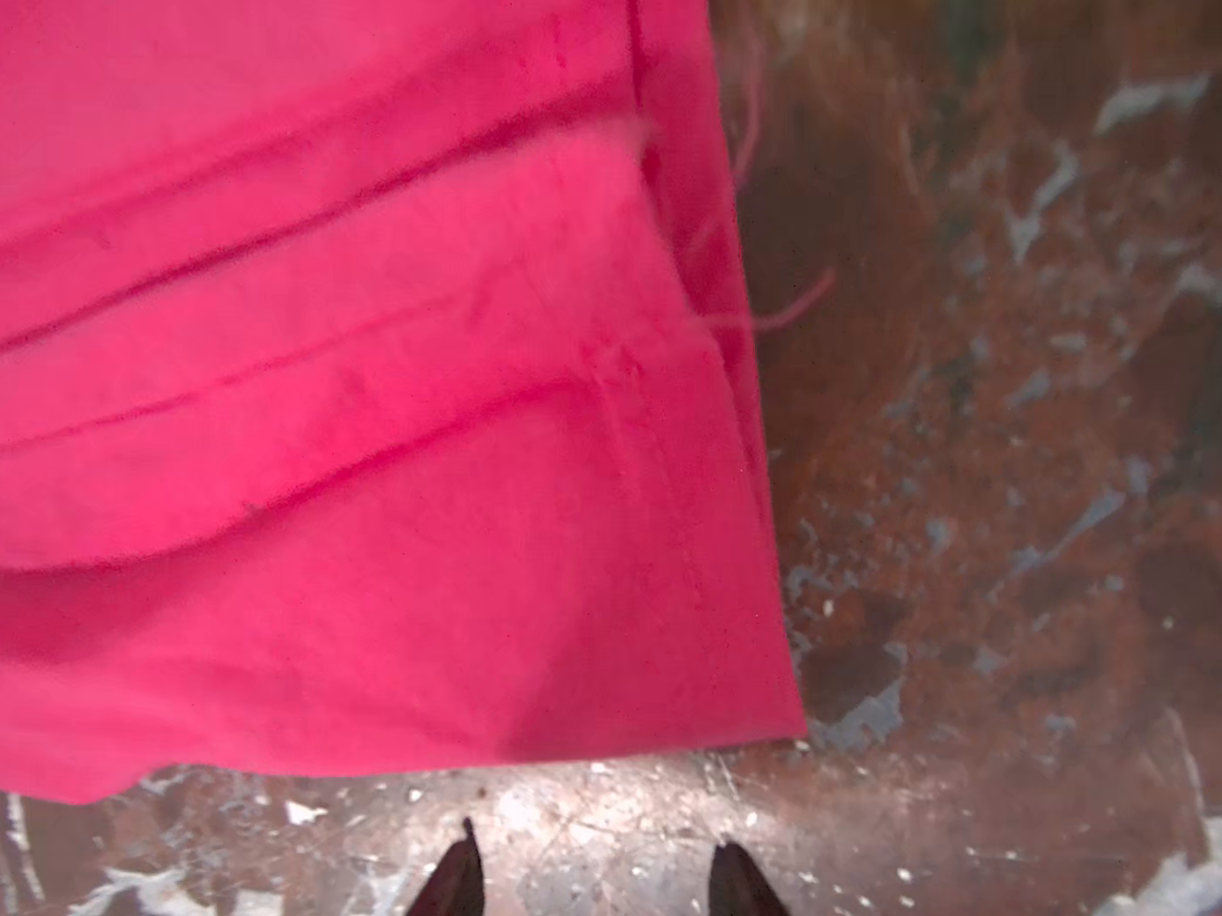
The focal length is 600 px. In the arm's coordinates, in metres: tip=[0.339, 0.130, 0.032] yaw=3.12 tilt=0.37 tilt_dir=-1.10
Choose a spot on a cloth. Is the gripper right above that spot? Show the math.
Cloth: pixel (267, 429)
Spot straight below the gripper: (607, 775)
Gap right in the picture ≈ -0.058 m
Gap up in the picture ≈ 0.066 m
Picture right, in the arm's axes = (cos(yaw), sin(yaw)) = (cos(3.12), sin(3.12)) = (-1.000, 0.022)
Picture up, in the arm's axes = (-sin(yaw), cos(yaw)) = (-0.022, -1.000)
Move = gap right × picture right + gap up × picture up = -0.058 × (-1.000, 0.022) + 0.066 × (-0.022, -1.000) = (0.057, -0.067) m
New position = tip + move = (0.339, 0.130) + (0.057, -0.067) = (0.396, 0.063) m
Distance to move = √(0.057² + (-0.067)²) = 0.088 m
Lined up (within 0.02 m)? 0.088 ≥ 0.02, so no
